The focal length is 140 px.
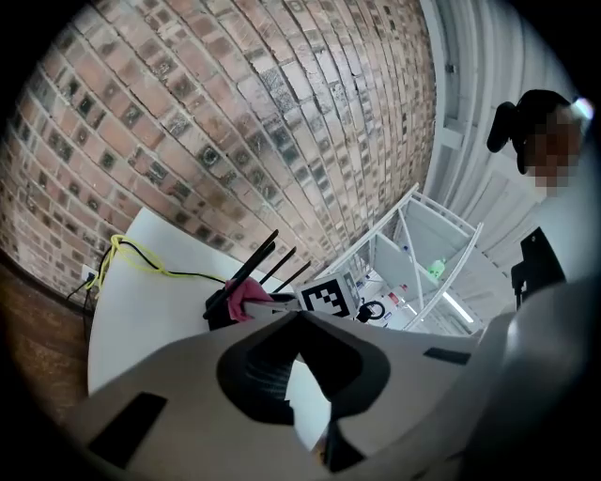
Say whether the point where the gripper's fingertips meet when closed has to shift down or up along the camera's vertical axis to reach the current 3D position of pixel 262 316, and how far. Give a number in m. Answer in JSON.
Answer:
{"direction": "down", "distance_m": 0.077}

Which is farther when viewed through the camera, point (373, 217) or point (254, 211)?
point (373, 217)

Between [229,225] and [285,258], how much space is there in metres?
0.230

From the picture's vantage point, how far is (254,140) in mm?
328

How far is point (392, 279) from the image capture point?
1.263m

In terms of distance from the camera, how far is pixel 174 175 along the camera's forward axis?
0.887 feet

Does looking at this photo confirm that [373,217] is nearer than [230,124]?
No

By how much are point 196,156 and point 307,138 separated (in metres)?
0.323

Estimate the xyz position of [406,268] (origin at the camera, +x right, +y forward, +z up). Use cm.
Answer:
(77.4, 88.1, -22.2)

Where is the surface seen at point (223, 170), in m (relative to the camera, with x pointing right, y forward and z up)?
(-0.204, 0.335, 0.182)

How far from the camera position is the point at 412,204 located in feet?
3.221

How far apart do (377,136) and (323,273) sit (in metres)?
0.841

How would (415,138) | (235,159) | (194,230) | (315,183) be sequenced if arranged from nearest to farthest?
(235,159)
(194,230)
(315,183)
(415,138)

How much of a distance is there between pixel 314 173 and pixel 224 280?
46.6cm

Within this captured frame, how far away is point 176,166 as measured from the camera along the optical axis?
0.860 feet

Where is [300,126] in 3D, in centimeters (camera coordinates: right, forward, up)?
(0.3, 36.1, 33.5)

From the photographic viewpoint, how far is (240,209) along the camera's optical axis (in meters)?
0.430

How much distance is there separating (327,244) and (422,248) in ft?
3.838

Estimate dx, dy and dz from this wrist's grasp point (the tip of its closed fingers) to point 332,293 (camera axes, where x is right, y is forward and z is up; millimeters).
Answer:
(36, 68, -21)

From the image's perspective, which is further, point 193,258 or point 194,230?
point 194,230

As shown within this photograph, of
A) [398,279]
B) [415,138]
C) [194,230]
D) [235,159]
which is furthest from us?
[398,279]

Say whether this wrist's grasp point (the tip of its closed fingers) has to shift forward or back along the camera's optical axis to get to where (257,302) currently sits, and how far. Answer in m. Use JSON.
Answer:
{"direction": "forward", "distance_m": 0.119}

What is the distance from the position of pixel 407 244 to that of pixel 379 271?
0.448m

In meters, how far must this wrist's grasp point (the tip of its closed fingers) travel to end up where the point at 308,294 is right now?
0.079

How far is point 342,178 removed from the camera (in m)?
0.575

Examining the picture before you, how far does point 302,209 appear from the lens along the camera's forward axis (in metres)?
0.567

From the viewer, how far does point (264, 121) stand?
308 millimetres
